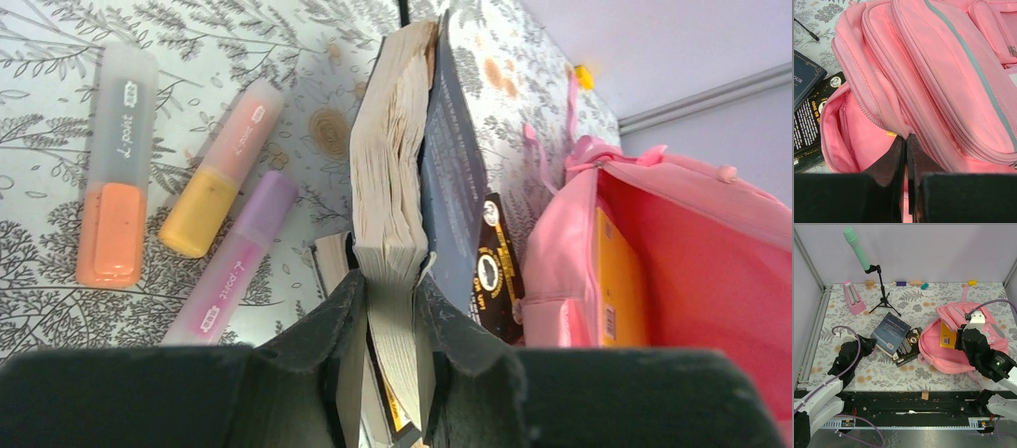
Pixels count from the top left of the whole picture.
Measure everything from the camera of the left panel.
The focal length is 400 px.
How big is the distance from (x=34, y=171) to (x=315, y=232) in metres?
0.143

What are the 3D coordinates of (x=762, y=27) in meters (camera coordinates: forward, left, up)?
(0.624, -0.572, 0.314)

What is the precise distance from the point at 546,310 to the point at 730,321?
0.225 m

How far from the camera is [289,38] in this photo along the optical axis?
28.2 centimetres

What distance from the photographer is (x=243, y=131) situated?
22.6cm

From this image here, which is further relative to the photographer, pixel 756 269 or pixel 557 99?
pixel 557 99

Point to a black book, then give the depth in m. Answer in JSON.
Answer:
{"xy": [495, 271], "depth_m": 0.342}

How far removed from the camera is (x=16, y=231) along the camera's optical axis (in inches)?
6.45

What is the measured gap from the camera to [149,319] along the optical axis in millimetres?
190

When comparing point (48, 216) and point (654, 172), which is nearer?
point (48, 216)

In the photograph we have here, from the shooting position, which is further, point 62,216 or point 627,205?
point 627,205

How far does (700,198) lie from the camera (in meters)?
0.349

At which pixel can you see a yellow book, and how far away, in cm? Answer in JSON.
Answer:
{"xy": [616, 280], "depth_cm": 44.1}

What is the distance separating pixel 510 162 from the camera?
48.3cm

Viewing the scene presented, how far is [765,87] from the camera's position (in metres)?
0.720

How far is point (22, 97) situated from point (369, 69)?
0.745 feet

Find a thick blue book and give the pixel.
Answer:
(397,168)

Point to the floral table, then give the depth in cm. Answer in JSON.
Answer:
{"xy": [38, 38], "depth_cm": 18.1}

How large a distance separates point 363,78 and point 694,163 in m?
0.309

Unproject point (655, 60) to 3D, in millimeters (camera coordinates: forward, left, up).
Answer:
(706, -459, 299)

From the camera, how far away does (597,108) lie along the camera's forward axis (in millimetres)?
786
